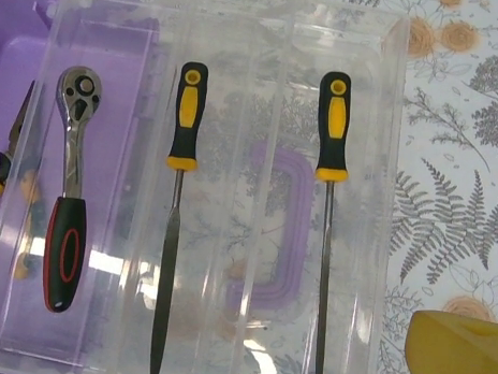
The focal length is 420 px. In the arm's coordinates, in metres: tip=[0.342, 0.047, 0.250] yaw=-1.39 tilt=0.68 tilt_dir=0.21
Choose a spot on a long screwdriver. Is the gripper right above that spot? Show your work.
Long screwdriver: at (335, 84)
Spot straight below the gripper: (201, 295)
Gap right in the picture: about 0.074 m
Gap up in the picture: about 0.114 m
Picture right, in the arm's axes = (cos(yaw), sin(yaw)) = (cos(-1.39), sin(-1.39)) = (0.180, -0.984)
Picture up, in the arm's axes = (-sin(yaw), cos(yaw)) = (0.984, 0.180)
Move = gap right * picture right + gap up * picture up = 0.074 * (0.180, -0.984) + 0.114 * (0.984, 0.180) = (0.125, -0.052) m
Target = tip + move = (0.342, 0.047) + (0.125, -0.052) = (0.467, -0.005) m
Distance to move = sqrt(0.125^2 + (-0.052)^2) = 0.135 m
Lined up (within 0.02 m)? 0.135 >= 0.02, so no
